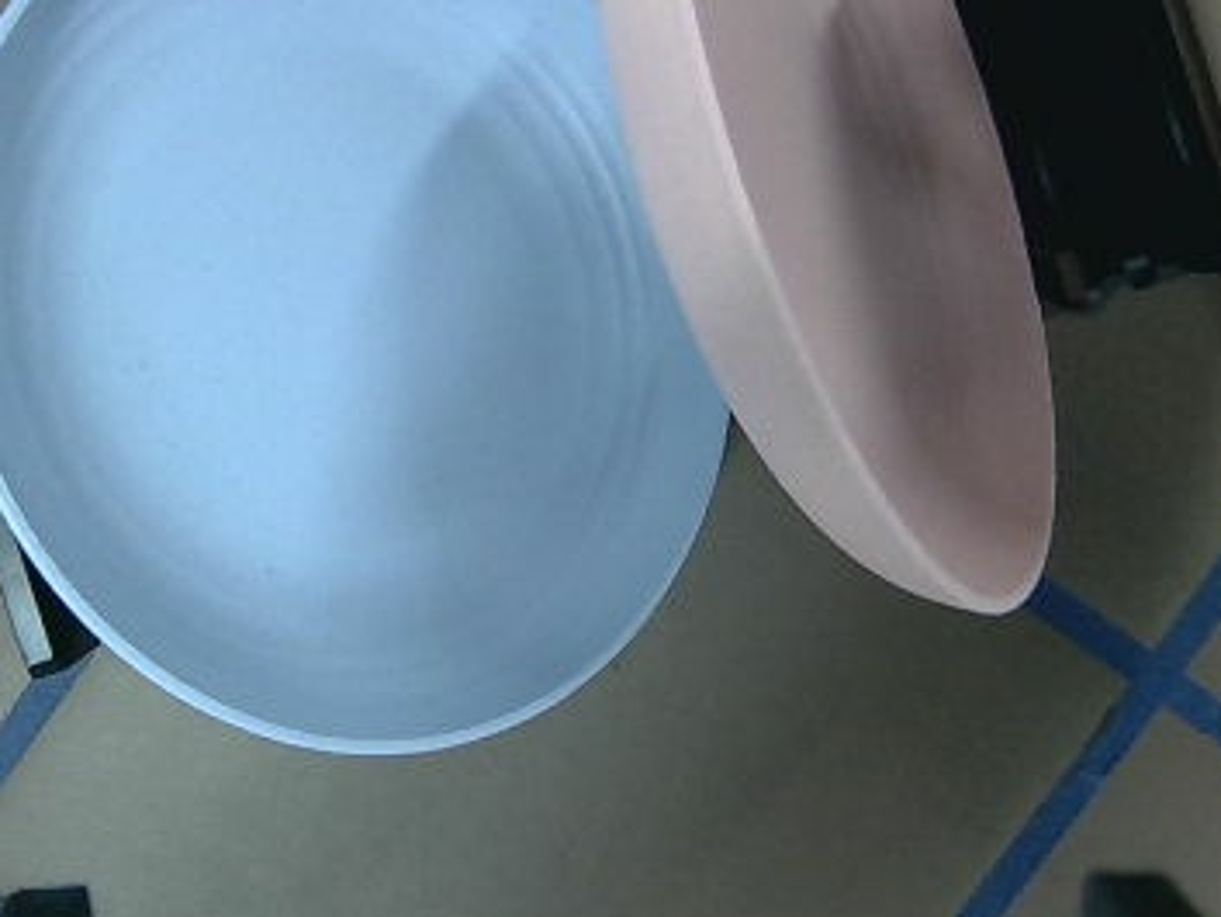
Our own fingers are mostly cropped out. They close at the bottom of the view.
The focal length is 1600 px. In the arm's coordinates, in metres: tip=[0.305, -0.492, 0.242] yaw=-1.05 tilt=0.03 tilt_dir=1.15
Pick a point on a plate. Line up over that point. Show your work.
Plate: at (340, 403)
Going straight down, the gripper lands at: (524, 509)
Error right in the image ≈ -0.043 m
Error up in the image ≈ 0.025 m
Image right, in the arm's axes = (cos(yaw), sin(yaw)) = (cos(-1.05), sin(-1.05)) = (0.498, -0.867)
Image up, in the arm's axes = (-sin(yaw), cos(yaw)) = (0.867, 0.498)
Move = error right × image right + error up × image up = -0.043 × (0.498, -0.867) + 0.025 × (0.867, 0.498) = (0.000, 0.050) m
New position = tip + move = (0.305, -0.492) + (0.000, 0.050) = (0.305, -0.442) m
Length of the move = √(0.000² + 0.050²) = 0.050 m
Lined up before the move (within 0.02 m)? 0.050 ≥ 0.02, so no
